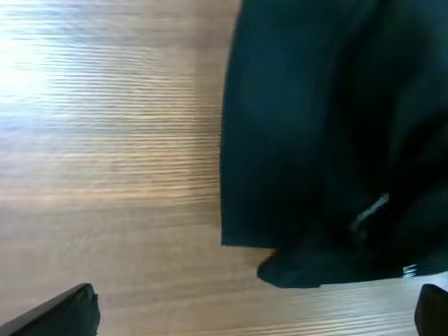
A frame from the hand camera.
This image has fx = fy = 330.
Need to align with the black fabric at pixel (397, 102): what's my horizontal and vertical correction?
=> Right by 82 millimeters, up by 30 millimeters
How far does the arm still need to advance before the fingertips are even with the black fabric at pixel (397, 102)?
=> 126 millimeters
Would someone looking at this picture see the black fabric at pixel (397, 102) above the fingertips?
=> Yes
